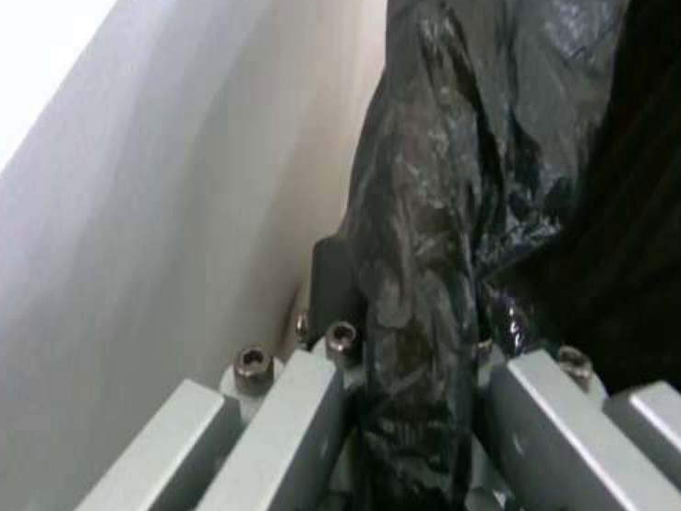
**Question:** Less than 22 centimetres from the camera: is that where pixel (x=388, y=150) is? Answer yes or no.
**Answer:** yes

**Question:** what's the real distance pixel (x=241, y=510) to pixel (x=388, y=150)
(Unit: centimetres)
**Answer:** 6.1 centimetres

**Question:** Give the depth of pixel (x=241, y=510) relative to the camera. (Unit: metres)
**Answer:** 0.069 metres

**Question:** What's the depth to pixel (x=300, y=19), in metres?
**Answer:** 0.152 metres

